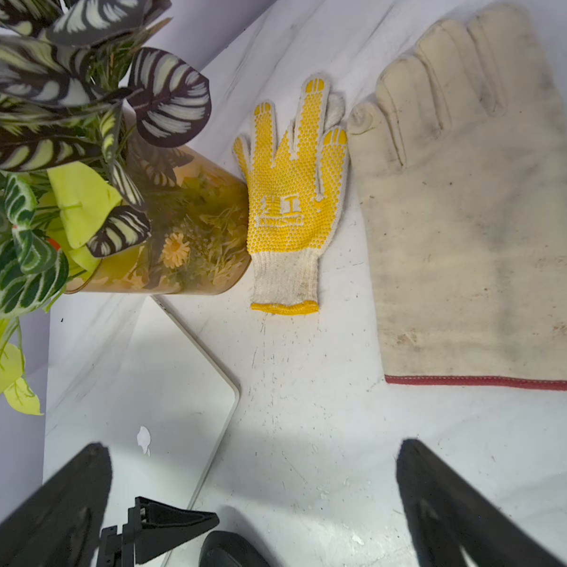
### Sliding the beige glove @ <495, 304> straight sideways out of the frame, which way is the shorter trip, left or right?
right

### If an outpainting tool extended the scene outward past the yellow glove @ <297, 178>, away from the beige glove @ <495, 304>, which border would grow, left or right?
left

### Gripper's trailing side when heading for the yellow glove @ <297, 178>, camera view: left or right?
left

### If this photo were flipped upside down, would the yellow glove @ <297, 178> appear above the beige glove @ <495, 304>?
no

### After mirroring the image left-to-right, which would appear higher, the beige glove @ <495, 304> or the yellow glove @ <297, 178>?
the yellow glove

### If the two objects were actually the same size, which would look smaller in the image, the beige glove @ <495, 304> or the yellow glove @ <297, 178>?
the yellow glove

